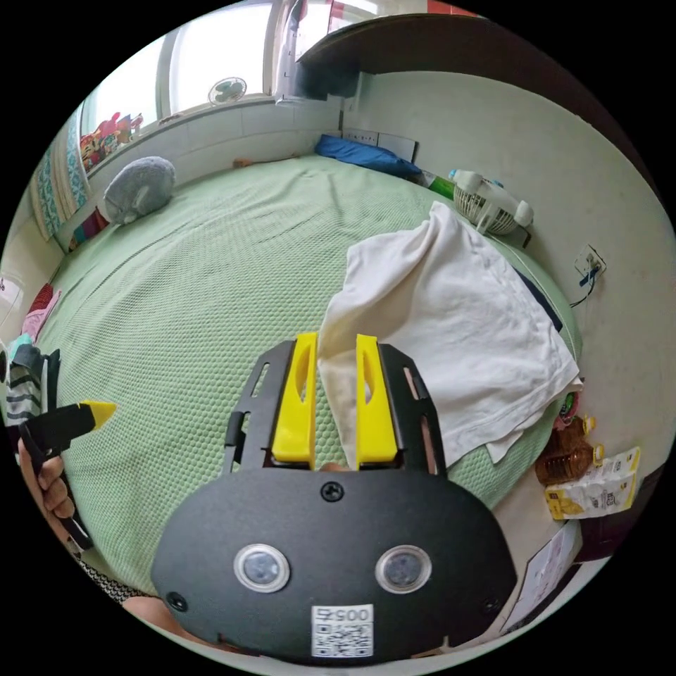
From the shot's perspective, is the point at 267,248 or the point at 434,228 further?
the point at 267,248

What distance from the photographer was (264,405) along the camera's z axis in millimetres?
73

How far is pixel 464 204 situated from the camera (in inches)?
16.96

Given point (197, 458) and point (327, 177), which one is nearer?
point (197, 458)

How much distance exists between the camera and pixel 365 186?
51.5 centimetres

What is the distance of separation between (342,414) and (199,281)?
289 millimetres

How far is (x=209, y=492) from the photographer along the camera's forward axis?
4.0 centimetres

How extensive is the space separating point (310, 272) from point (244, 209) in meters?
0.329

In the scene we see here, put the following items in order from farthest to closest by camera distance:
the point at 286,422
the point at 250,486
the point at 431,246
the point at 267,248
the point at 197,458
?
the point at 267,248 > the point at 431,246 > the point at 197,458 > the point at 286,422 > the point at 250,486

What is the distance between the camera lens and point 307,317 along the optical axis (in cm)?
22.2

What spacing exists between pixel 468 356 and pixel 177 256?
0.518 meters

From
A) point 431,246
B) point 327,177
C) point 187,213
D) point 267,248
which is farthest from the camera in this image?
point 327,177

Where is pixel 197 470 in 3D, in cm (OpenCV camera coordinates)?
(-13.5, 12.3, 13.3)

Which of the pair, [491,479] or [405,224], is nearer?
[491,479]

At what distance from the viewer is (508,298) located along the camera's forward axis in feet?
0.670

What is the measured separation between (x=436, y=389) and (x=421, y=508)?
0.175m

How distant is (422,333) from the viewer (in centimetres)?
21.9

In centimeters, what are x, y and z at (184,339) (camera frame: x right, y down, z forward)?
(-19.8, -0.2, 20.4)

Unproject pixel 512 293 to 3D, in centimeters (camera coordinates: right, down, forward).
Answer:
(24.3, -6.6, 20.9)

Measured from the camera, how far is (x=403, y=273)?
0.214 meters

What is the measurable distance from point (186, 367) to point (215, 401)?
0.062 m

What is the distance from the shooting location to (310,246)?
0.295 meters

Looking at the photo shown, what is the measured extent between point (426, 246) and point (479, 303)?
0.329ft
